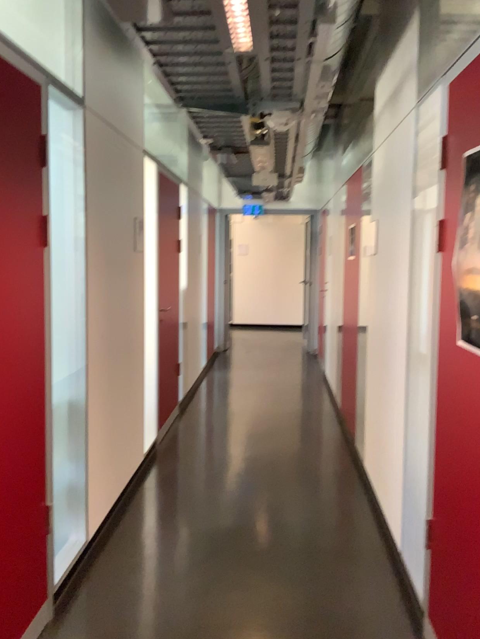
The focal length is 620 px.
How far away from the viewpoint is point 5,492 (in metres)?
2.10

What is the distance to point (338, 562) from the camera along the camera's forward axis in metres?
3.01

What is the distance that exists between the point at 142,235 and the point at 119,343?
83 cm

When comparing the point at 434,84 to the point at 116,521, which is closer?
the point at 434,84

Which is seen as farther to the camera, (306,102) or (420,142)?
(306,102)

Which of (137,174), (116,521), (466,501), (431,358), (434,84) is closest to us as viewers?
(466,501)

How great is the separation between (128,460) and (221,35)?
105 inches

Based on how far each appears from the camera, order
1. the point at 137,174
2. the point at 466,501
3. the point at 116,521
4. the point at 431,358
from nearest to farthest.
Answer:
the point at 466,501
the point at 431,358
the point at 116,521
the point at 137,174

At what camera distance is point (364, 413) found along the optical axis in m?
4.33

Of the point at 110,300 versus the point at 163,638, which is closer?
the point at 163,638

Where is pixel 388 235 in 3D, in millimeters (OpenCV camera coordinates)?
(783, -441, 3276)

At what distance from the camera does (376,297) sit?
364cm

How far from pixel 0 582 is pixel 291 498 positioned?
2050 millimetres

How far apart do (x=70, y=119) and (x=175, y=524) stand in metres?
2.14

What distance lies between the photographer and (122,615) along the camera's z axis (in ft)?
8.43

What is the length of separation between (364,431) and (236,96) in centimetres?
231

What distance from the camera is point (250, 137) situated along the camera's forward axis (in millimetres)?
4477

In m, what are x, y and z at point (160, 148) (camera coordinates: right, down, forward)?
(-0.61, -1.32, 4.78)

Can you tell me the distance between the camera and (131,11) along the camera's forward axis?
194 cm

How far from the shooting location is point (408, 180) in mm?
2854

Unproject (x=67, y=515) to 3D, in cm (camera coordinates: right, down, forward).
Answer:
(-78, 88, 282)

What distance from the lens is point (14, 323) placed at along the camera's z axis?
2120 mm

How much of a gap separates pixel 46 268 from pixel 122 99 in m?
1.54
